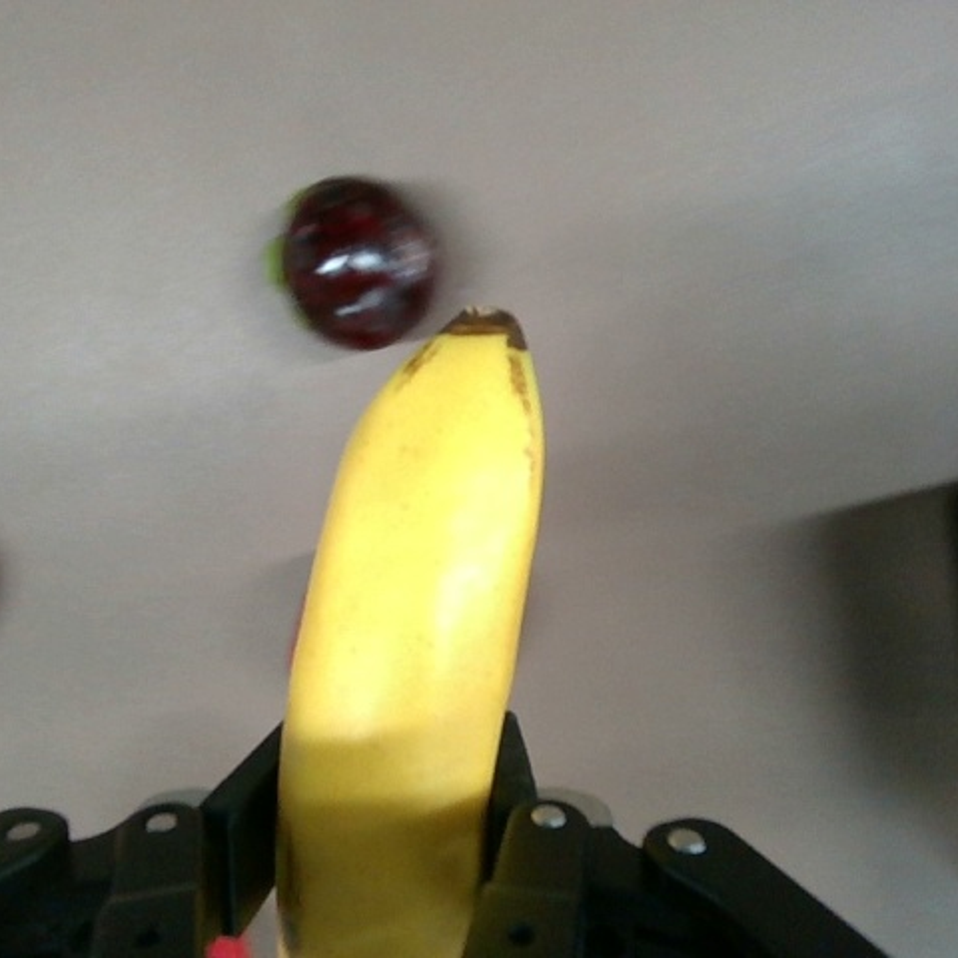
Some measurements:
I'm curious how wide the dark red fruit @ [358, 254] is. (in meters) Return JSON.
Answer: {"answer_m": 0.054}
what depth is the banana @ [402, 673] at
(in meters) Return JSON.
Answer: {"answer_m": 0.121}
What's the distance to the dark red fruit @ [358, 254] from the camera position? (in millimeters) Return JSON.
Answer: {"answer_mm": 263}
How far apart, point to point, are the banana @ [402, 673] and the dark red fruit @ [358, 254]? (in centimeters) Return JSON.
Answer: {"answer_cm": 18.0}
